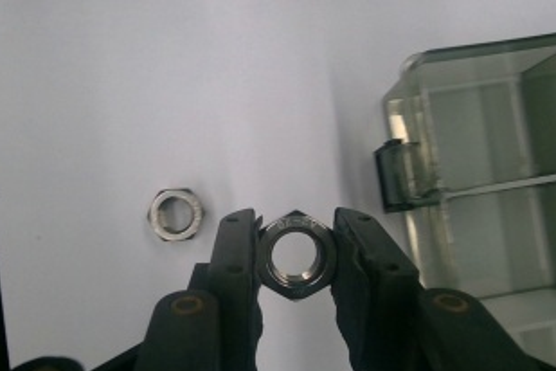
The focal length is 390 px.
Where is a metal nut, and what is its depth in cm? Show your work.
Position in the image: (171, 235)
Endpoints: (148, 215), (202, 215)
Apparent size = 202 - 148 = 54 px
Physical size ≈ 2.2 cm
Depth = focal length · physical size / apparent size = 390 · 2.2 / 54 = 15.9 cm
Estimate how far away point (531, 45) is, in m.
0.136
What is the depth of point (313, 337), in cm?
17.0
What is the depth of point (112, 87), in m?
0.168
